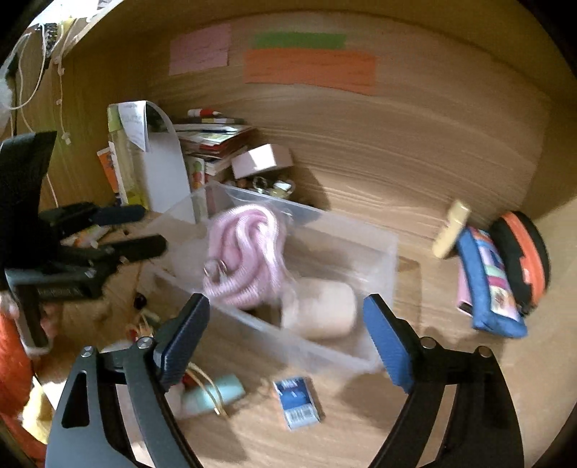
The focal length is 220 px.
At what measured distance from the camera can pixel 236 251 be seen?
0.188 m

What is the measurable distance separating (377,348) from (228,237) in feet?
0.508

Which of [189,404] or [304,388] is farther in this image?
[304,388]

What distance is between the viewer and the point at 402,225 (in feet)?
1.149

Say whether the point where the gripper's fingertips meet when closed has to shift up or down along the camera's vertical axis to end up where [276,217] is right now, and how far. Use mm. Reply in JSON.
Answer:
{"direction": "up", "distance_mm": 57}

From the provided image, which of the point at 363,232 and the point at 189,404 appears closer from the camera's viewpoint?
the point at 189,404

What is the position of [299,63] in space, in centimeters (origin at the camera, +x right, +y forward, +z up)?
(2.2, 25.4, 26.2)

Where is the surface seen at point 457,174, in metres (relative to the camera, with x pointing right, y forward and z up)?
(0.267, 0.259, 0.102)

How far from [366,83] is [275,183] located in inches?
8.13

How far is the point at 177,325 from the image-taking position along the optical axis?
0.081 meters

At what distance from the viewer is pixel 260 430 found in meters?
0.138

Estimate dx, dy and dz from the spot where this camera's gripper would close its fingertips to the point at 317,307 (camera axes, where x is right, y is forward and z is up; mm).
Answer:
(25, 42, -18)

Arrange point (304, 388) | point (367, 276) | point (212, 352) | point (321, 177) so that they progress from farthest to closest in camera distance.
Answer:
point (321, 177) > point (367, 276) > point (212, 352) > point (304, 388)

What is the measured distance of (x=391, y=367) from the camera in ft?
0.237

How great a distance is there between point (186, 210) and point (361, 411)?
29.9 cm

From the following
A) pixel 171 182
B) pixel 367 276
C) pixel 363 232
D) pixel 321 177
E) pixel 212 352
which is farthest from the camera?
pixel 321 177

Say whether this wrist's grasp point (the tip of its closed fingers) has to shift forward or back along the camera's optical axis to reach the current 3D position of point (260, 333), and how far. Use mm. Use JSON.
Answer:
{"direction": "forward", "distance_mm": 27}

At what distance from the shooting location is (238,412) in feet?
0.490

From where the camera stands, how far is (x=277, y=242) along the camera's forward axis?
0.627ft

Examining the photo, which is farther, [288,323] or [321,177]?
[321,177]

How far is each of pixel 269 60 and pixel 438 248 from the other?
403 mm

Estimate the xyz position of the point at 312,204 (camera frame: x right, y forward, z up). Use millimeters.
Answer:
(48, 392, 63)

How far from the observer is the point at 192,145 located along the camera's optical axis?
27.1cm

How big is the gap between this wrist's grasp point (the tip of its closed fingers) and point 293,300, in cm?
3.8

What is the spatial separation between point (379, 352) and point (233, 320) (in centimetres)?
11.8

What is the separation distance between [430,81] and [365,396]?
388mm

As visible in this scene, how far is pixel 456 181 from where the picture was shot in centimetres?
26.6
